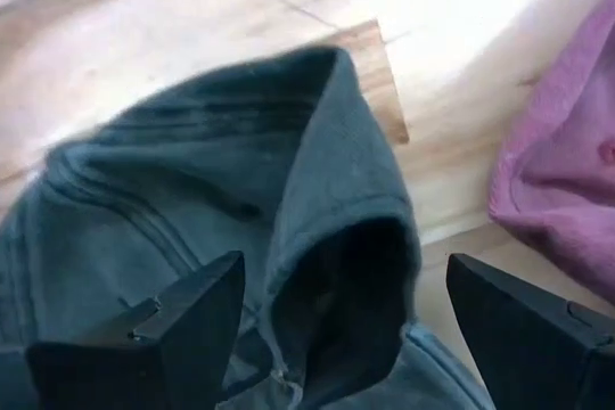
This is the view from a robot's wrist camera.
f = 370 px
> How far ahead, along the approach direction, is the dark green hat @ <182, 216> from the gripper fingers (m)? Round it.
0.03 meters
